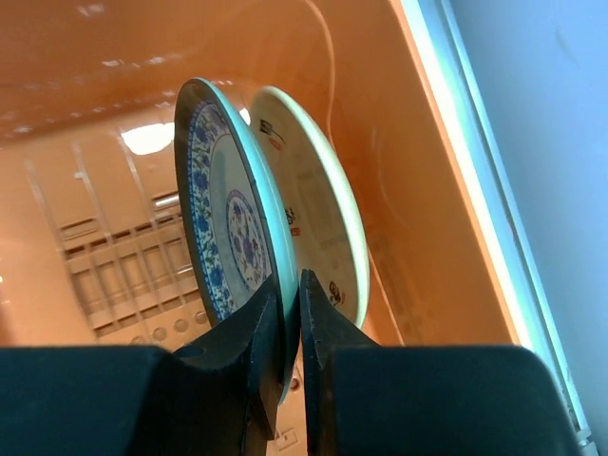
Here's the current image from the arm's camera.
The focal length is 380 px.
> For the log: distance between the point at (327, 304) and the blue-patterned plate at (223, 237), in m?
0.122m.
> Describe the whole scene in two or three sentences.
Two dark gripper fingers at the bottom of the view are closed around the edge of a blue-patterned plate. A cream plate with small decorations stands on edge just behind it, inside an orange-brown basin or container with a grid of slots on its bottom. A plain blue-grey surface lies beyond the container's pale rim at the upper right.
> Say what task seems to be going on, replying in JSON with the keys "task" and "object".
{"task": "placing a plate in or taking it out of a container", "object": "blue-patterned plate"}
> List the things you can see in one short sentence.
There are two plates, an orange-brown container with a slotted grid, a blue-grey surface and two dark gripper fingers.
